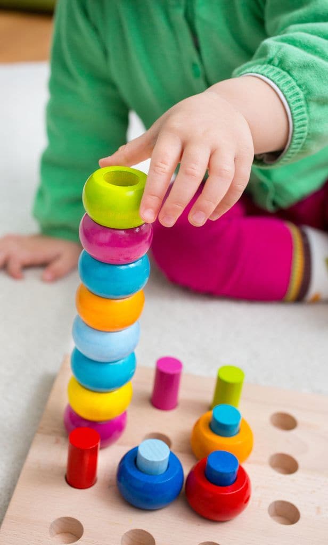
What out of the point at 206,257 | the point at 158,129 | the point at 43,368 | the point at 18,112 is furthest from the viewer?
the point at 18,112

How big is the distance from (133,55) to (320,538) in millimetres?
620

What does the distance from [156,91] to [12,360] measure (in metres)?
0.41

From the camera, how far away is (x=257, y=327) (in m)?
0.84

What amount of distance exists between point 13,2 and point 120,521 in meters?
1.94

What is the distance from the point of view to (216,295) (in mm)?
900

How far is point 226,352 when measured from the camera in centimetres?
79

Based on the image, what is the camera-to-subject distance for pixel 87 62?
2.92ft

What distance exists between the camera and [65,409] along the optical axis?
2.01 feet

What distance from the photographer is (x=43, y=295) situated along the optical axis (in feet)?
2.86

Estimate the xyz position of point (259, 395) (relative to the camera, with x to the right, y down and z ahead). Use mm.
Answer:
(102, 130, 666)

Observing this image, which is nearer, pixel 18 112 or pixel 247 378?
pixel 247 378

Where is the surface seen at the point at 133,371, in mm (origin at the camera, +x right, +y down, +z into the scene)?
(-27, 89, 562)

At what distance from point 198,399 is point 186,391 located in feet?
0.05

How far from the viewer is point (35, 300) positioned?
0.86m

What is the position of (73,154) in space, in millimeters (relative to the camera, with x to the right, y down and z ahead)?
(-137, -179, 947)

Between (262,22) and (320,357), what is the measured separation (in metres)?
0.43

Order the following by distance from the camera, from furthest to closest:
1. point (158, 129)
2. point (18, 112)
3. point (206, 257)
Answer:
point (18, 112)
point (206, 257)
point (158, 129)

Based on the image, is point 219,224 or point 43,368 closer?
point 43,368

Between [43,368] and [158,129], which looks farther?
[43,368]

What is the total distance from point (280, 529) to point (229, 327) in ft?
1.15

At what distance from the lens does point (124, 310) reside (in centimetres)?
51

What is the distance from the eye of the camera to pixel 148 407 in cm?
63
